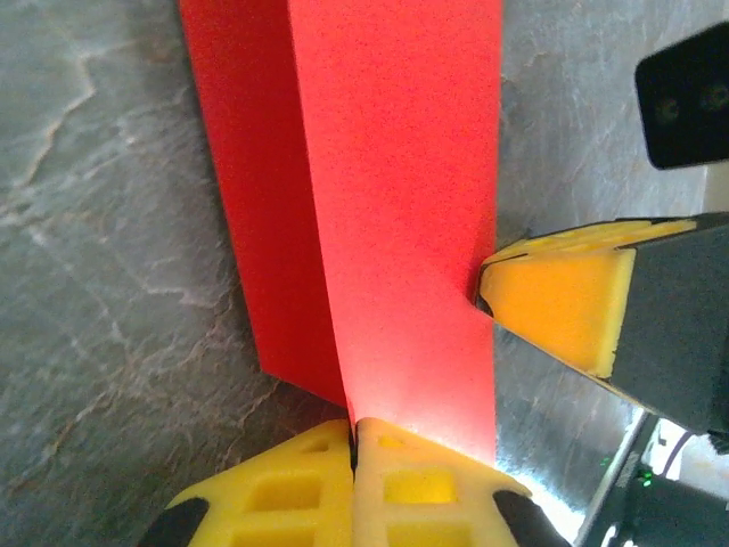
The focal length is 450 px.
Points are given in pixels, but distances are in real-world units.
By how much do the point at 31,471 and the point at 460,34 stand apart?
0.403ft

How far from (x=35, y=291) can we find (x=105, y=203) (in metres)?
0.015

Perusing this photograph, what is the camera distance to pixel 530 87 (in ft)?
0.513

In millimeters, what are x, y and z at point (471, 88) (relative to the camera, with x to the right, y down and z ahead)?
(29, -49, 117)

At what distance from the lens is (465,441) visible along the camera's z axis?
0.478ft

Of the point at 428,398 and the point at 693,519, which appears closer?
the point at 428,398

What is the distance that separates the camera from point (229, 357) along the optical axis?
8.4 centimetres

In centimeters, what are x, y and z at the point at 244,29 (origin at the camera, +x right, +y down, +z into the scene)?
(-1.6, -3.5, 6.3)

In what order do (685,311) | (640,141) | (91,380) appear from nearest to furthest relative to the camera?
(91,380), (685,311), (640,141)

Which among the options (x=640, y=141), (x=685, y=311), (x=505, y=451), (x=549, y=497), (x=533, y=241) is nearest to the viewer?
(x=685, y=311)

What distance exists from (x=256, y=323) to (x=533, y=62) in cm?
13.7

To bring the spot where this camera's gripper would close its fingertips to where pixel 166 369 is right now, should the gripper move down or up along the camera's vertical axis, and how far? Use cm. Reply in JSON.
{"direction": "up", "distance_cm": 1.9}

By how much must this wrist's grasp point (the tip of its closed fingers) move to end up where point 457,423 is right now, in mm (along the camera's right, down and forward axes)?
(29, 11, 44)

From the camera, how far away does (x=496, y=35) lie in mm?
127

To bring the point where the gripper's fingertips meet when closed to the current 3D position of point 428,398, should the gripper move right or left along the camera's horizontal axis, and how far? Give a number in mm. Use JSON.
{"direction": "right", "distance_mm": 18}

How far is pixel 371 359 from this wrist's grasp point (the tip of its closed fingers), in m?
0.017

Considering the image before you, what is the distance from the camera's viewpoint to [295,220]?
0.069 m

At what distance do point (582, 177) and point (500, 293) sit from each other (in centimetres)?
11.1

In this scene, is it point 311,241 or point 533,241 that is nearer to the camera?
point 311,241

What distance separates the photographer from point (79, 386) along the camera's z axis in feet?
0.216

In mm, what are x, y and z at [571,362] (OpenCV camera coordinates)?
(56, 23, 117)

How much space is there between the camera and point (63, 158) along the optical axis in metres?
0.060

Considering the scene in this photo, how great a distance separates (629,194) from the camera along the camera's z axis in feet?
0.883

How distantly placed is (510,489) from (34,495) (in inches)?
2.67

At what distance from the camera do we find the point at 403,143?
3.74 inches

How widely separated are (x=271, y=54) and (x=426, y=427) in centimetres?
10.0

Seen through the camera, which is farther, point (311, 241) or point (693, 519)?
point (693, 519)
